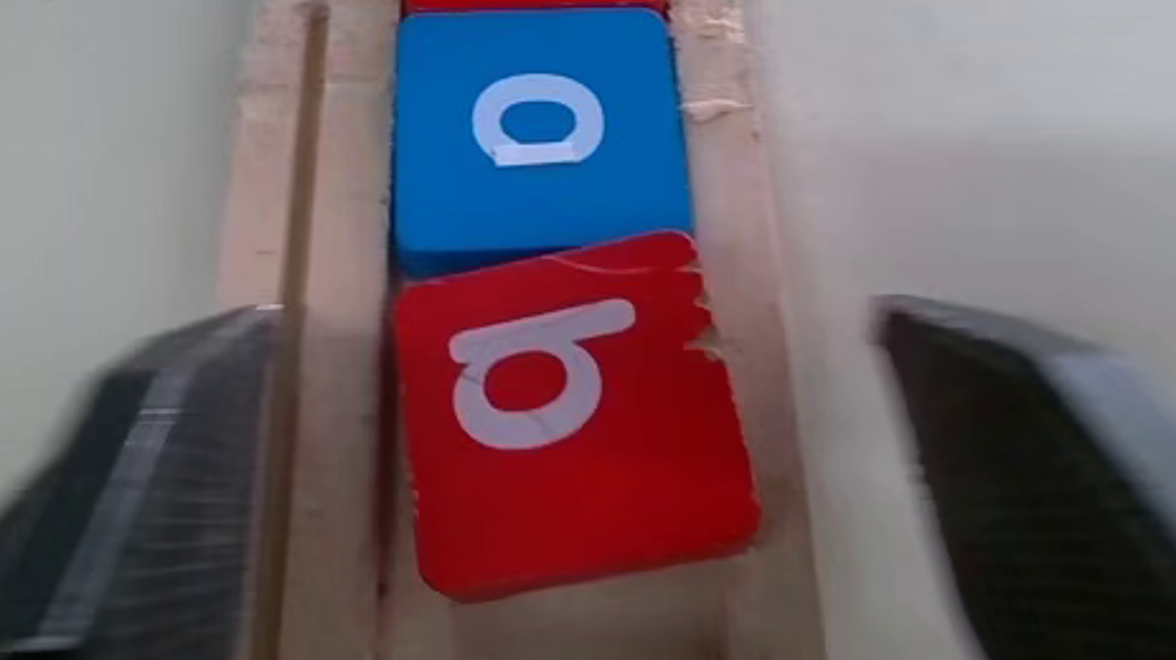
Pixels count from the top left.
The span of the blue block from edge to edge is three centimetres.
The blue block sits ten centimetres from the camera.
